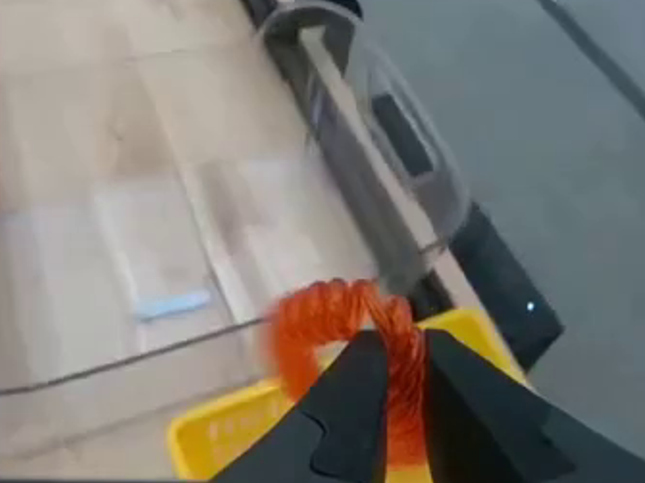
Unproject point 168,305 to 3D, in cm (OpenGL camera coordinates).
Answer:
(-8.3, -3.4, -34.2)

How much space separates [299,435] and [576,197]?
161.5 cm

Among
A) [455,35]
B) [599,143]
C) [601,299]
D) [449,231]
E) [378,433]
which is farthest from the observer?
[455,35]

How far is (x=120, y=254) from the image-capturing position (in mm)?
356

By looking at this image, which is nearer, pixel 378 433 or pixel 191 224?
pixel 378 433

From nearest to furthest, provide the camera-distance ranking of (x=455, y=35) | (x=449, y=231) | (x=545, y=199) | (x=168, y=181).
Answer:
(x=449, y=231) < (x=168, y=181) < (x=545, y=199) < (x=455, y=35)

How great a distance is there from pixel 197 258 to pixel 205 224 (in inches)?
0.98

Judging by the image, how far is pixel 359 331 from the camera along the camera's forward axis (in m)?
0.107

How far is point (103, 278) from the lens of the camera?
34.7 cm

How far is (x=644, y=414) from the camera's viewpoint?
48.34 inches

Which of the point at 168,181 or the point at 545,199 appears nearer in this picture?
the point at 168,181

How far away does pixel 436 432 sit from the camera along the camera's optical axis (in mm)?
90

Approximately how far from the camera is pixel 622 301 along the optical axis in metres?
1.380

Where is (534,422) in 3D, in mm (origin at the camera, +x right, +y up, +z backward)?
(24, -21, -70)

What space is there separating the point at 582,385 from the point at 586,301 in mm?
209

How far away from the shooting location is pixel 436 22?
1.880m

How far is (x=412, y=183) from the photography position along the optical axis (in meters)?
0.392

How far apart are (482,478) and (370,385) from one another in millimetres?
18

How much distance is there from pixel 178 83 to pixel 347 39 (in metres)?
0.127

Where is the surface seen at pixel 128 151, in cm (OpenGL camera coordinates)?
(-12.2, 5.7, -40.0)

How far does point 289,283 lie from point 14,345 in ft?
0.473

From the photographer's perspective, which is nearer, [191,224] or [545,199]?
[191,224]

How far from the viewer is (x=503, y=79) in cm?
176.7
